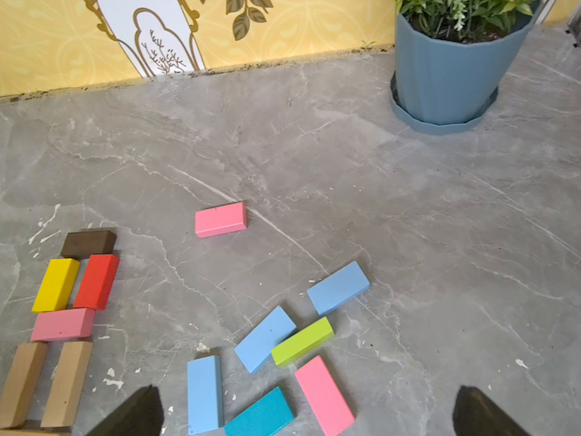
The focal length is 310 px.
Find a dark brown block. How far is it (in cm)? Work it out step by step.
Location: (88, 242)
Opposite edges: (62, 248), (116, 238)
Apparent span = sqrt((116 - 62)^2 + (248 - 238)^2) = 55 px
Real span ≈ 6.7 cm
Depth = focal length * real span / apparent span = 310 * 6.7 / 55 = 37.8 cm
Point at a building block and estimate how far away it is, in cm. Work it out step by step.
Location: (63, 325)
Opposite edges: (34, 327), (93, 322)
Apparent span = sqrt((93 - 34)^2 + (327 - 322)^2) = 59 px
Real span ≈ 6.8 cm
Depth = focal length * real span / apparent span = 310 * 6.8 / 59 = 35.7 cm
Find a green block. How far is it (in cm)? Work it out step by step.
Location: (301, 341)
Opposite edges: (273, 361), (331, 325)
Apparent span = sqrt((331 - 273)^2 + (361 - 325)^2) = 68 px
Real span ≈ 6.3 cm
Depth = focal length * real span / apparent span = 310 * 6.3 / 68 = 28.7 cm
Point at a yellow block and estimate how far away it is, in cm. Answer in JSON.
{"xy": [56, 283], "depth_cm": 36.6}
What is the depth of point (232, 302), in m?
0.35
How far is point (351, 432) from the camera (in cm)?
28.2
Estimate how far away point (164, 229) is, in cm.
39.8
